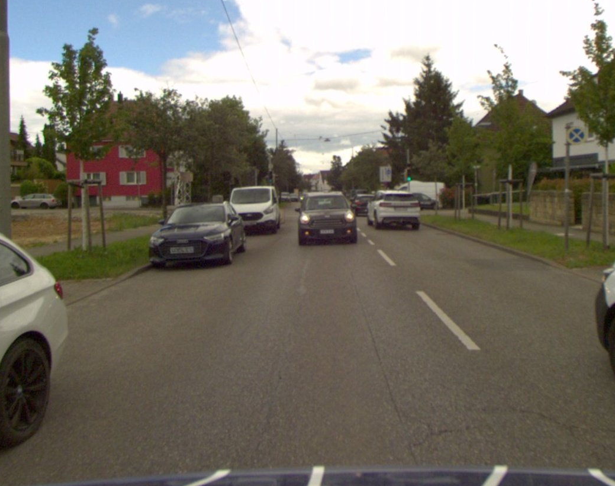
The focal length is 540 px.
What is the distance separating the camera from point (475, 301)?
8.32 m

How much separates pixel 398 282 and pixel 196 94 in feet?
61.8

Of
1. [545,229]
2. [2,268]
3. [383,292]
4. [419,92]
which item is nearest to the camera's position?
[2,268]

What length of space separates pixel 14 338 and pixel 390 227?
856 inches

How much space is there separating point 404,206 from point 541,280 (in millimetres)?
11130

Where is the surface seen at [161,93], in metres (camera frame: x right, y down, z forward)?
(-4.98, -5.18, 18.26)

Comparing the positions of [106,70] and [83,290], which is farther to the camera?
[106,70]

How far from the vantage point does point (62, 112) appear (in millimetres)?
11312

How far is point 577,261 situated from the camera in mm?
11427

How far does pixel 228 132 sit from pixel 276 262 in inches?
520

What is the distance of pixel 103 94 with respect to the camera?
12.1m

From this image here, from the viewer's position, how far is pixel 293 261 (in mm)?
13132

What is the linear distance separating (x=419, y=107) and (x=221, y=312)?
168ft

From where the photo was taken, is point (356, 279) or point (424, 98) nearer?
point (356, 279)

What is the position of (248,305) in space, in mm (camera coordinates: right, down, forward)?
(-880, 916, 8304)

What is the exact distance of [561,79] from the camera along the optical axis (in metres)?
12.0

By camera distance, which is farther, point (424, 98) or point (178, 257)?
point (424, 98)

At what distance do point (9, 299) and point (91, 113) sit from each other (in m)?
9.44

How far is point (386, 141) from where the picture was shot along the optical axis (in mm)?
67790

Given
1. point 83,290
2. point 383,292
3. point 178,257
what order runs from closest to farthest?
point 383,292 → point 83,290 → point 178,257

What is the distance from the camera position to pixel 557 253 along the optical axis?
12568mm

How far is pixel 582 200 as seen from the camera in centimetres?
2016

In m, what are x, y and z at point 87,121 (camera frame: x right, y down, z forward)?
(-5.09, -2.85, 12.46)
